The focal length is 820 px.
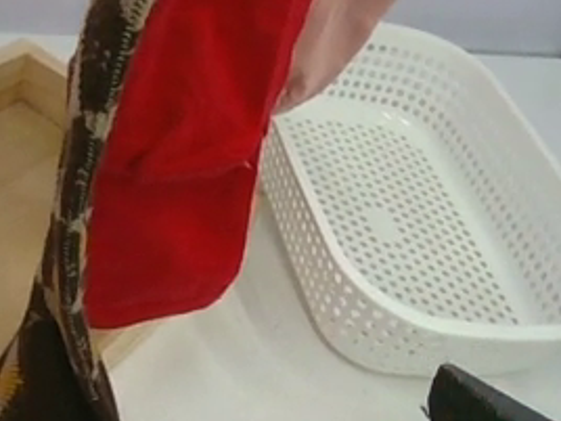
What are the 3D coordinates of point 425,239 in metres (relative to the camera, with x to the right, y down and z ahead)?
(0.119, 0.026, 0.700)

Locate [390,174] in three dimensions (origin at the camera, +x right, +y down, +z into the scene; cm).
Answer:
(9.6, -3.0, 75.0)

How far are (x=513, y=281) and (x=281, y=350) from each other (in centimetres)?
22.9

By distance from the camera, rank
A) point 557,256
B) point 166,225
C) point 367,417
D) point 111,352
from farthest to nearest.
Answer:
point 557,256, point 367,417, point 111,352, point 166,225

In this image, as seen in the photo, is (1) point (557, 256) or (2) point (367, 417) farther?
(1) point (557, 256)

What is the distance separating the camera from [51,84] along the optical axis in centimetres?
63.4

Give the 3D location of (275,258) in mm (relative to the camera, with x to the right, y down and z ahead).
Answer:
(-5, 38, 629)

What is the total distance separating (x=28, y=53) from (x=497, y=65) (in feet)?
1.87

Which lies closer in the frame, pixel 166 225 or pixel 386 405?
pixel 166 225

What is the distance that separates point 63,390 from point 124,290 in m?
0.10

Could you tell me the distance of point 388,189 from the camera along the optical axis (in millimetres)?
733

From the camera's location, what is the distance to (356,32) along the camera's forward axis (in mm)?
419

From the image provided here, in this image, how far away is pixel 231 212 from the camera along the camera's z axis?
0.34 metres

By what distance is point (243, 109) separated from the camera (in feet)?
0.99

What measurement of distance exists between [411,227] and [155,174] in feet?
1.44

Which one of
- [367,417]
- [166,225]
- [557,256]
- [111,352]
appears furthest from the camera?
[557,256]

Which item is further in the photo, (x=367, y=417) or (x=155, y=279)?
(x=367, y=417)

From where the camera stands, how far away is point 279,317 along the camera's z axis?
23.08 inches

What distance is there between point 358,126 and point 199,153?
1.667 ft

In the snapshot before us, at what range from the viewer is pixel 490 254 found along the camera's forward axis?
711 millimetres

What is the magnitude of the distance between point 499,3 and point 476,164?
1.019 ft

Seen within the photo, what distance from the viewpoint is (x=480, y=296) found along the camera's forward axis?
66.9 cm

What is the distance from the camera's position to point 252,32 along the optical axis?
28.7cm
